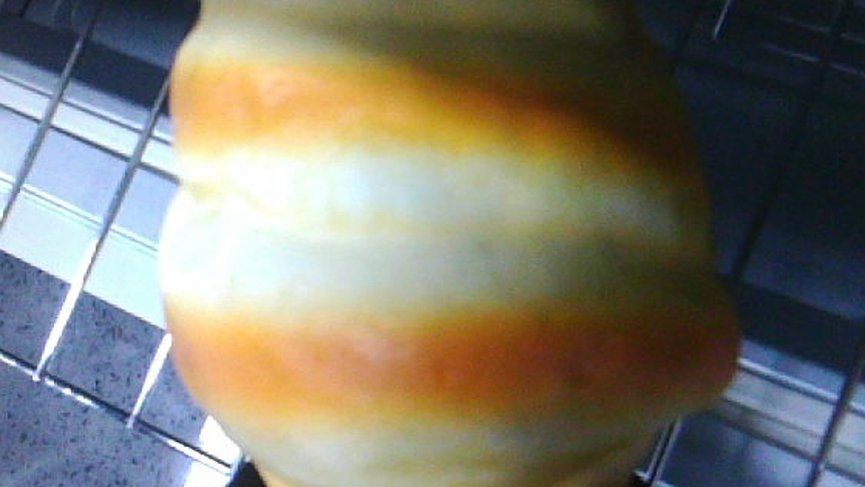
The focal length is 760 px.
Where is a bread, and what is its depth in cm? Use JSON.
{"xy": [447, 302], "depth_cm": 6.4}
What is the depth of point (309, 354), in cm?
6.4
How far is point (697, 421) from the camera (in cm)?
16.2
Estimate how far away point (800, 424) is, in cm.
15.8
